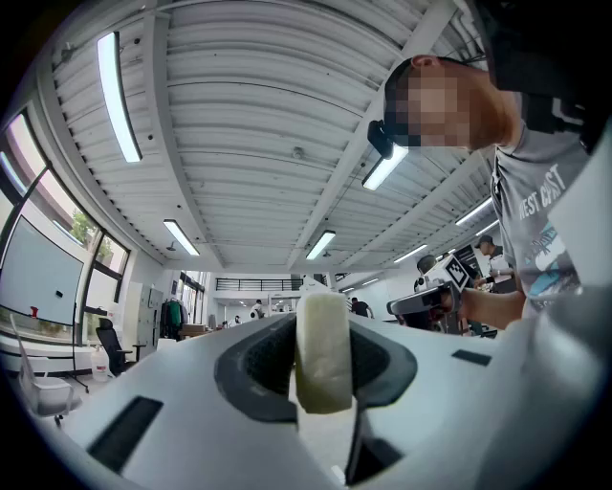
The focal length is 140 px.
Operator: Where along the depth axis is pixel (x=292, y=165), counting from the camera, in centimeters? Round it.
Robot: 160
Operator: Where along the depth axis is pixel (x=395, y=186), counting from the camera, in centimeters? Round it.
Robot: 203
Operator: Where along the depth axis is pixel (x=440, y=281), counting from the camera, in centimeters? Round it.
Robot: 23
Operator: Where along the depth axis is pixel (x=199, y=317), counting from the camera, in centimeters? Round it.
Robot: 540
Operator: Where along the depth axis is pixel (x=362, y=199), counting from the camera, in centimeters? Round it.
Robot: 228
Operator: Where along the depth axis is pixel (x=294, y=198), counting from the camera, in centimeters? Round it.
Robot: 211
